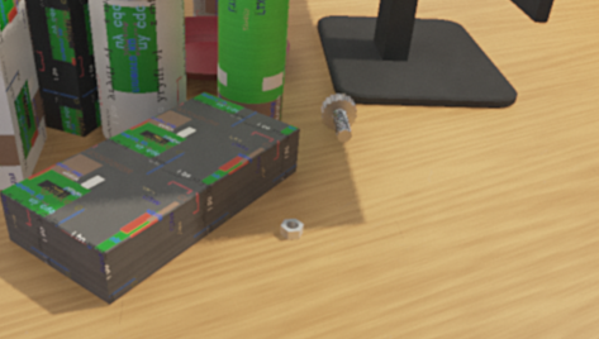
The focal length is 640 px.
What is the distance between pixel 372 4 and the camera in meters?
0.834

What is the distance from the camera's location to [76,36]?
455mm

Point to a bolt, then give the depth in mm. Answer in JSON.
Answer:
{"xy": [340, 115], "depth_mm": 513}

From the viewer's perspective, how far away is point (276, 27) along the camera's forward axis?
18.59 inches

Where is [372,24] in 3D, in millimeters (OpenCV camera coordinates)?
(82, -163, 736)

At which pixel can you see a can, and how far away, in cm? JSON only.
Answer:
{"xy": [137, 44], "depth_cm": 43.4}

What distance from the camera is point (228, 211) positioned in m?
0.411

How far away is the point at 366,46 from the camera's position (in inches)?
26.65

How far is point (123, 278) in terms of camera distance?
0.342m

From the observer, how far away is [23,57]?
428 mm

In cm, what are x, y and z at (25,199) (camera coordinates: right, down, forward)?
(-15.7, 1.7, 35.6)

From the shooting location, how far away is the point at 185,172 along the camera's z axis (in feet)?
1.288

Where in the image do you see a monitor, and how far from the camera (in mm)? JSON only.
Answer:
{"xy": [442, 49], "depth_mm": 682}
